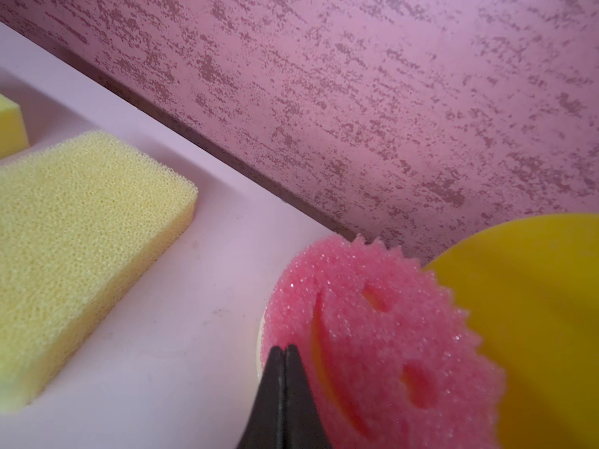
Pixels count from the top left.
Query: Does the gap between the lens and the surface at (152, 58) exceed 60cm? Yes or no?
Result: No.
Query: Does the gap between the lens and the surface at (532, 61) exceed 11cm? Yes or no?
Result: Yes.
Query: Does the gap between the lens and the surface at (127, 374) exceed 4cm? Yes or no?
Result: Yes.
Query: Does the gap between the lens and the surface at (246, 367) exceed 6cm? Yes or no?
Result: Yes.
Query: Does the gap between the lens and the surface at (84, 64) exceed 10cm? Yes or no?
Result: Yes.
Query: Does the gap between the lens and the surface at (412, 17) exceed 10cm? Yes or no?
Result: Yes.
Query: Give me the depth of the surface at (158, 355). Reply in plain English.
Result: 11.1cm or so.
